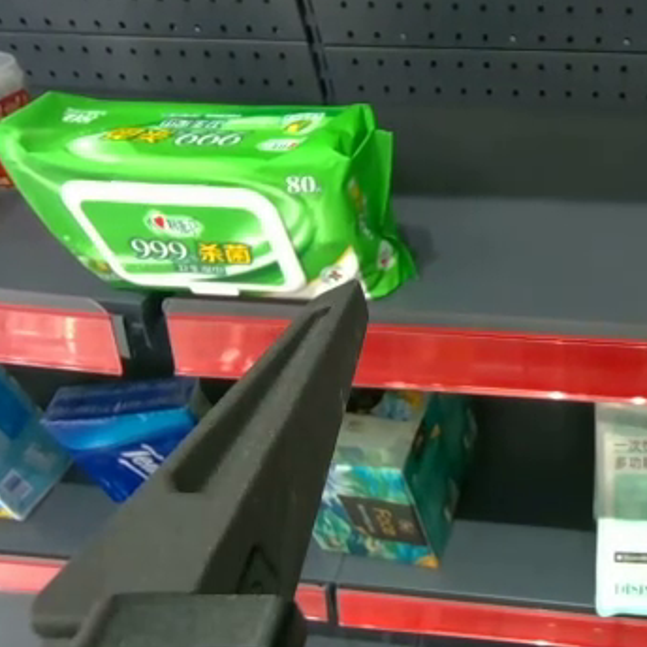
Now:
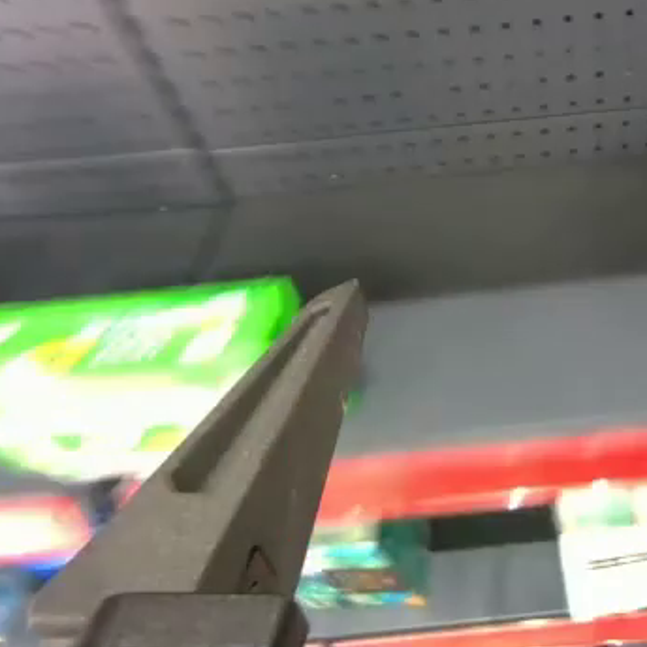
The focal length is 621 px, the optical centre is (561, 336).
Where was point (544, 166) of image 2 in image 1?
[644, 110]
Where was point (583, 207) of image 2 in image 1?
out of view
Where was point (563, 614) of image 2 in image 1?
[586, 608]
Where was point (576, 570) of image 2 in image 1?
[607, 561]
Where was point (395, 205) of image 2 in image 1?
[488, 124]
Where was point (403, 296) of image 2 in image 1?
[481, 194]
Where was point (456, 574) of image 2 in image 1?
[476, 542]
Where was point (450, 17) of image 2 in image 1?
out of view
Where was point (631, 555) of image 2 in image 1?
out of view
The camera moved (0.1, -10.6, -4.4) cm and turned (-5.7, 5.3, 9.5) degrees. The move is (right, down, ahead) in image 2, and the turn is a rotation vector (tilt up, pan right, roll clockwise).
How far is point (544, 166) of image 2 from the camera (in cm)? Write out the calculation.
Same point in image 1: (644, 110)
Lens distortion: small
Without the rotation = (644, 110) rotated by (5.7, -5.3, -9.5) degrees = (544, 32)
Parallax in y = 32 - 166 = -134 px
Pixels from centre = 32 - 336 = -304 px
Depth = (focal length * move down - pixels from centre * move ahead) / parallax = (621 * (-10.6) - (-304) * (-4.4)) / (-134) = (-6582.6 - 1337.6) / (-134) = -7920.2 / (-134) = 59.1 cm
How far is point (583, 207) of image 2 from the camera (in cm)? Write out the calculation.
Same point in image 1: out of view, so can't triangulate
Depth ~ 55.0 cm
